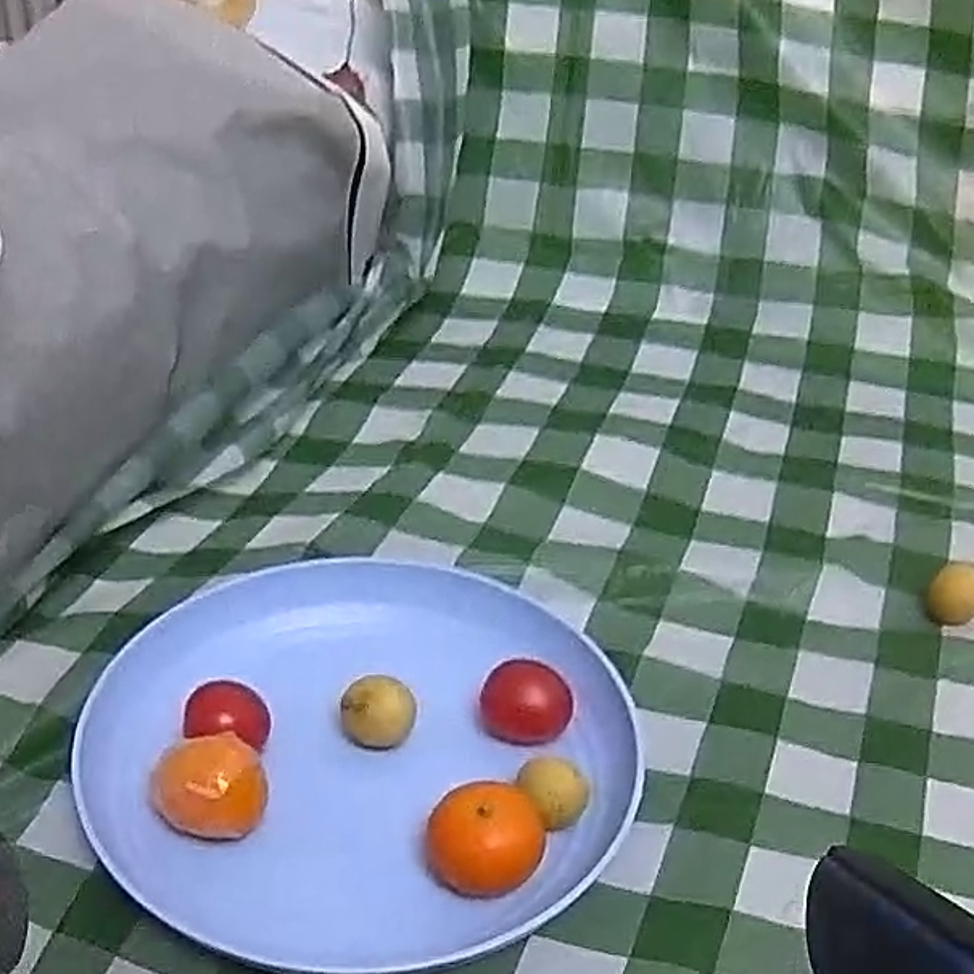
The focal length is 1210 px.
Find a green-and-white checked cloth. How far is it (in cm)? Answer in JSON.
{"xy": [952, 107], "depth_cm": 64.7}
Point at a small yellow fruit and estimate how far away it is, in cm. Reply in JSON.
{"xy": [557, 791], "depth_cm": 39.8}
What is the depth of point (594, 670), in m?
0.446
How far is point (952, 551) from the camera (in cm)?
53.0
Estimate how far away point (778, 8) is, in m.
0.662
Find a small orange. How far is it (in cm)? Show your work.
Pixel: (487, 826)
Edges: (425, 838), (544, 838)
Span in pixels = 544 − 425 = 119 px
Physical span ≈ 3.8 cm
Distance from the camera = focal length × physical span ÷ span in pixels = 1210 × 3.8 ÷ 119 = 38.6 cm
